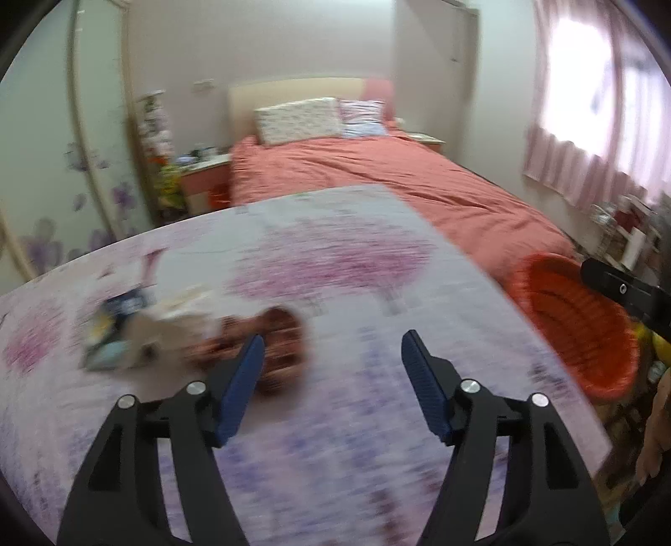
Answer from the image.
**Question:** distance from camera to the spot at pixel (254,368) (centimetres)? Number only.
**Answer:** 9.6

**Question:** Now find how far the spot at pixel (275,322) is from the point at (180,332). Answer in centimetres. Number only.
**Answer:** 7.8

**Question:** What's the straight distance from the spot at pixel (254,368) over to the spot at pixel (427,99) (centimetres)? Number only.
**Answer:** 297.9

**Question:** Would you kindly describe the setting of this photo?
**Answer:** It is a bedroom with a curtained window and a table covered in a pink and purple pattern.

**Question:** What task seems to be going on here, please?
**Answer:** Possibly picking up or clearing items

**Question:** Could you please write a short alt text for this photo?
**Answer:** A gripper with two open jaws reaches over a patterned tabletop holding a brown bundle and crumpled items, with a bed behind.

